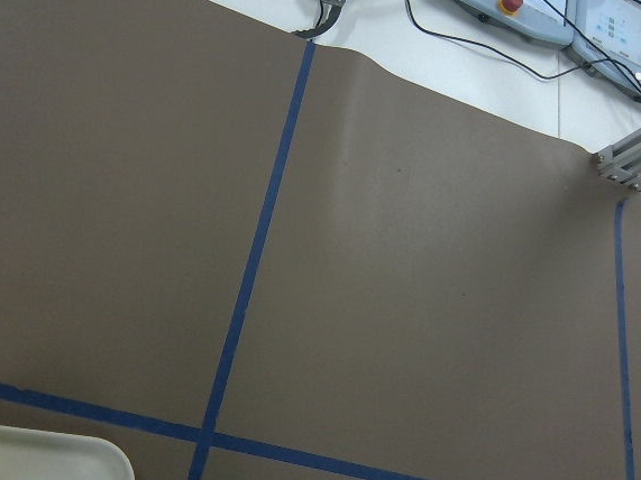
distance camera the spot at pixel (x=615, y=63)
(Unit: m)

0.833 meters

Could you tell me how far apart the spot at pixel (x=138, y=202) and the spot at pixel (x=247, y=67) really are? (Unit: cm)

17.9 centimeters

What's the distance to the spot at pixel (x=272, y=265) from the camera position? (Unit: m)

0.452 meters

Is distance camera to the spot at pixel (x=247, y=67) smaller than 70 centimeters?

yes

